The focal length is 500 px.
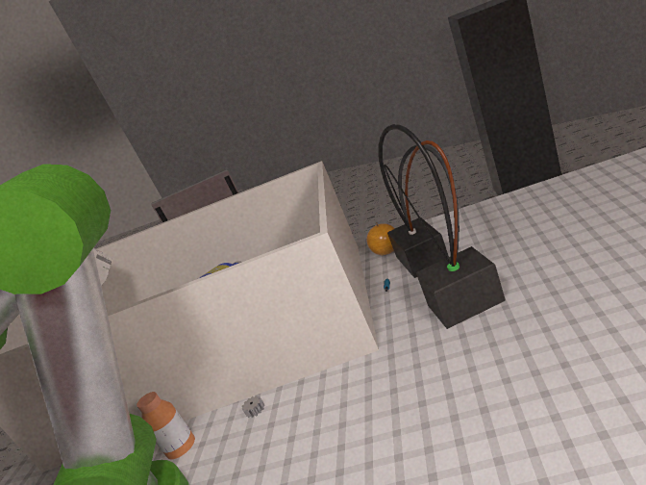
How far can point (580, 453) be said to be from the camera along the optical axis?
0.506 meters

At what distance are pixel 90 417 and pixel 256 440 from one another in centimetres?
23.9

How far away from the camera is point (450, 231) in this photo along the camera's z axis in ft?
2.405

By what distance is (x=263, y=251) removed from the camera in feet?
3.771

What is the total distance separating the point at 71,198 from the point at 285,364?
421 millimetres

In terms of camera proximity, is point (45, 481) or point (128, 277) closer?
point (45, 481)

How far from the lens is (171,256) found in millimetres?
1150

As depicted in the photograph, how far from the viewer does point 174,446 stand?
0.758 m

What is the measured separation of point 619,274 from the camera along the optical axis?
2.358 ft

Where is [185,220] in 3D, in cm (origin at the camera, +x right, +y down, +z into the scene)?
(-29.8, -4.7, 111.6)

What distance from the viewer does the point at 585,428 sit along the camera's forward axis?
0.528 m

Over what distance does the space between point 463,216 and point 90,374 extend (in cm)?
79.0

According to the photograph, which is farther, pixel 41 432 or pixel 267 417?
pixel 41 432

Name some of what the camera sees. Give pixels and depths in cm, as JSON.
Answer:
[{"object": "gear", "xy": [253, 406], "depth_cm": 77.6}, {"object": "bottle", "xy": [166, 425], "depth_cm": 74.7}]

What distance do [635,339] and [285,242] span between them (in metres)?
0.731

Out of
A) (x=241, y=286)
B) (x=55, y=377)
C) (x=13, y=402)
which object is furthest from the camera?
(x=13, y=402)

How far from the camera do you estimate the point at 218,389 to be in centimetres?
81.8

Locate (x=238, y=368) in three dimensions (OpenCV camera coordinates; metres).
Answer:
(-0.131, 0.197, 0.802)
